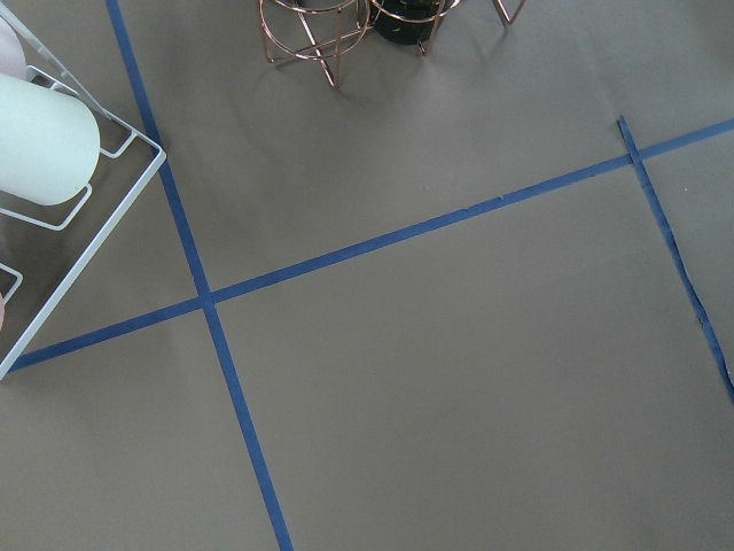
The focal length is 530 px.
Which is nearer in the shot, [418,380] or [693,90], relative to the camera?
[418,380]

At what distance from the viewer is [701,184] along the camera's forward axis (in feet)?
1.609

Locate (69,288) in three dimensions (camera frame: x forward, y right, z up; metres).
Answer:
(0.430, -0.240, -0.008)

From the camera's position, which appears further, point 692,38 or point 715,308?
point 692,38

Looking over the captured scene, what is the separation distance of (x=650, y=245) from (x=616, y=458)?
0.190 metres

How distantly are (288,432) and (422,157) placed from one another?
259mm

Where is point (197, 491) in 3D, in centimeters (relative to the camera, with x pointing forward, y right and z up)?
(41.8, -13.3, -16.7)

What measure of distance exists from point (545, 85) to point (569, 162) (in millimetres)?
75

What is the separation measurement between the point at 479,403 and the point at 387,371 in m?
0.083

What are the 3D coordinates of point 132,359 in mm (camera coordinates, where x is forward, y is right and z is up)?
(427, -188, -65)

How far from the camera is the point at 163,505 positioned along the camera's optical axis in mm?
415

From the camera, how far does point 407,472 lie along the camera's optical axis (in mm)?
435

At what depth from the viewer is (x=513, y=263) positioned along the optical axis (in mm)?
465

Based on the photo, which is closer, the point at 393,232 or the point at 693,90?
the point at 393,232

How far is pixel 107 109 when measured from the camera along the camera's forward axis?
451 millimetres

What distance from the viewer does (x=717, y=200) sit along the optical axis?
490 mm

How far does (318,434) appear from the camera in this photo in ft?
1.419

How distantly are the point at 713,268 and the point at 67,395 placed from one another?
56.2 cm

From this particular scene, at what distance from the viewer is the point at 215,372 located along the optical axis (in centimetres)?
43.1

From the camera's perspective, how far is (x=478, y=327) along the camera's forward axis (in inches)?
17.92

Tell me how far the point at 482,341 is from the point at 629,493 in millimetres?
177

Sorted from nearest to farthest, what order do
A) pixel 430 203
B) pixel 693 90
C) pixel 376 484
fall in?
pixel 376 484 → pixel 430 203 → pixel 693 90

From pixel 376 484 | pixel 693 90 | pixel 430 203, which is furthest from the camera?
pixel 693 90
